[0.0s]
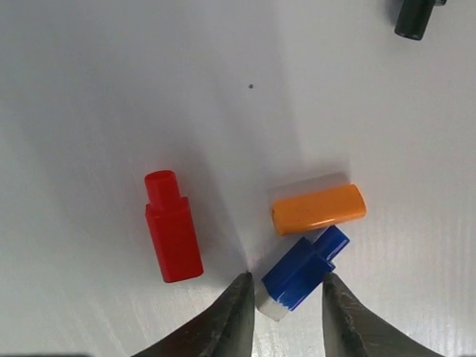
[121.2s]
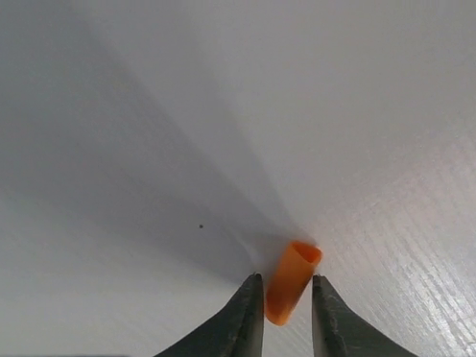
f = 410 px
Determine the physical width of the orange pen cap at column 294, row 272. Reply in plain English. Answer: Edge to edge, the orange pen cap at column 294, row 272 spans 1.3 centimetres.
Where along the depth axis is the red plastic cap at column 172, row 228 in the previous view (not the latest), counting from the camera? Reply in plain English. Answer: Along the camera's viewing axis, the red plastic cap at column 172, row 228 in the previous view (not the latest) is 12.3 centimetres out.
